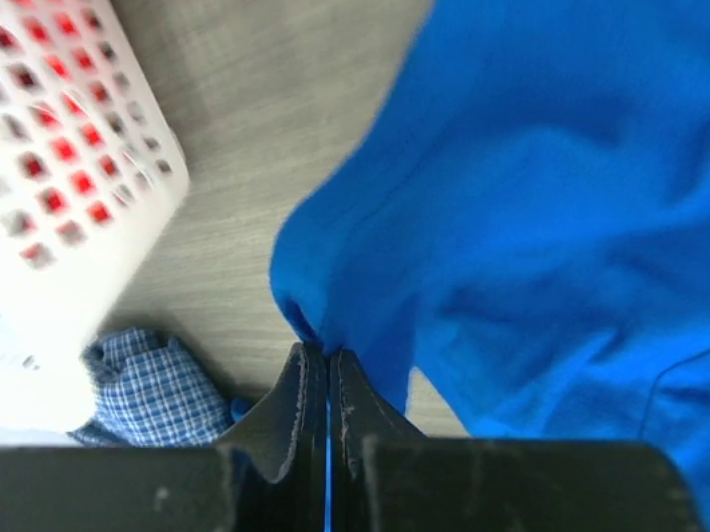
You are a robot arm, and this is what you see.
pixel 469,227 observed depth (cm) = 18.6
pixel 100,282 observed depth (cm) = 16.0
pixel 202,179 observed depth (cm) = 22.3
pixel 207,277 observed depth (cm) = 25.8
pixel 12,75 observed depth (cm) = 14.0
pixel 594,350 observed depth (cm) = 19.2
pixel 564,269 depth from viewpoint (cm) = 18.5
